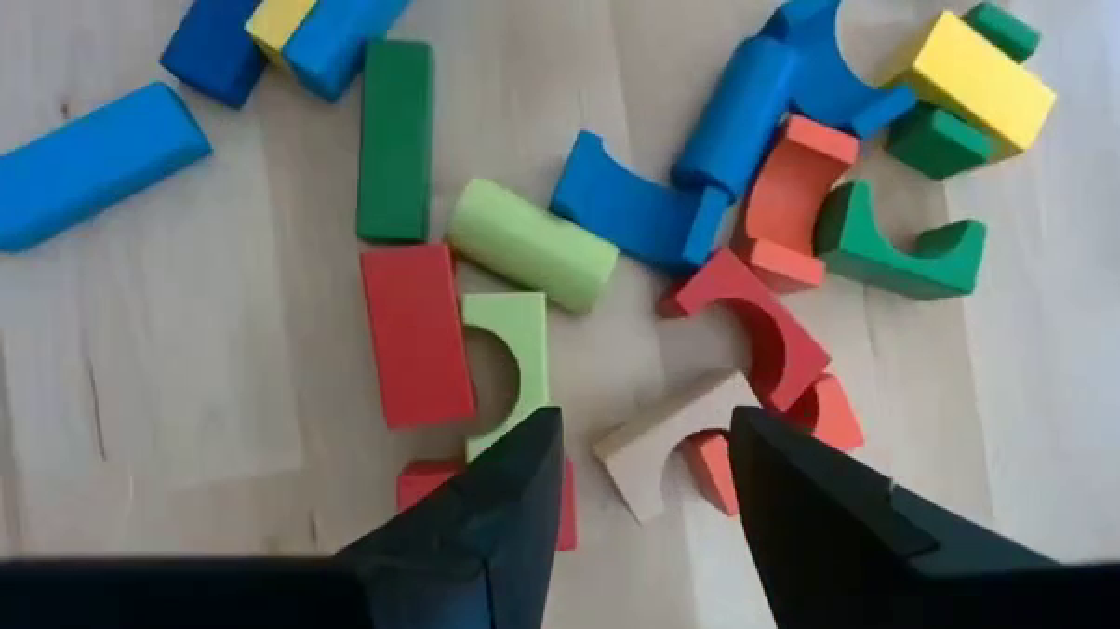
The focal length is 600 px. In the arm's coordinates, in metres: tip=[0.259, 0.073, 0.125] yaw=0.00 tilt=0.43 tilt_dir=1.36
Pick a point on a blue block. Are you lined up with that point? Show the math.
Blue block: pixel (121, 147)
Where the gripper would land: (588, 400)
Gap right in the picture ≈ -0.163 m
Gap up in the picture ≈ 0.088 m
Picture right, in the arm's axes = (cos(yaw), sin(yaw)) = (cos(0.00), sin(0.00)) = (1.000, 0.000)
Picture up, in the arm's axes = (-sin(yaw), cos(yaw)) = (0.000, 1.000)
Move = gap right · picture right + gap up · picture up = -0.163 · (1.000, 0.000) + 0.088 · (0.000, 1.000) = (-0.163, 0.088) m
Goal = tip + move = (0.259, 0.073) + (-0.163, 0.088) = (0.096, 0.161) m
Distance to move = √((-0.163)² + 0.088²) = 0.185 m
Lined up (within 0.02 m)? 0.185 ≥ 0.02, so no
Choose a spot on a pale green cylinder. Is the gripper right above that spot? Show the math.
Pale green cylinder: pixel (506, 233)
Where the gripper would land: (588, 400)
Gap right in the picture ≈ -0.031 m
Gap up in the picture ≈ 0.060 m
Picture right, in the arm's axes = (cos(yaw), sin(yaw)) = (cos(0.00), sin(0.00)) = (1.000, 0.000)
Picture up, in the arm's axes = (-sin(yaw), cos(yaw)) = (0.000, 1.000)
Move = gap right · picture right + gap up · picture up = -0.031 · (1.000, 0.000) + 0.060 · (0.000, 1.000) = (-0.031, 0.060) m
Goal = tip + move = (0.259, 0.073) + (-0.031, 0.060) = (0.228, 0.133) m
Distance to move = √((-0.031)² + 0.060²) = 0.068 m
Lined up (within 0.02 m)? 0.068 ≥ 0.02, so no
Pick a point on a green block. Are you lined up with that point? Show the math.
Green block: pixel (933, 272)
Where the gripper would land: (588, 400)
Gap right in the picture ≈ 0.132 m
Gap up in the picture ≈ 0.050 m
Picture right, in the arm's axes = (cos(yaw), sin(yaw)) = (cos(0.00), sin(0.00)) = (1.000, 0.000)
Picture up, in the arm's axes = (-sin(yaw), cos(yaw)) = (0.000, 1.000)
Move = gap right · picture right + gap up · picture up = 0.132 · (1.000, 0.000) + 0.050 · (0.000, 1.000) = (0.132, 0.050) m
Goal = tip + move = (0.259, 0.073) + (0.132, 0.050) = (0.391, 0.123) m
Distance to move = √(0.132² + 0.050²) = 0.141 m
Lined up (within 0.02 m)? 0.141 ≥ 0.02, so no
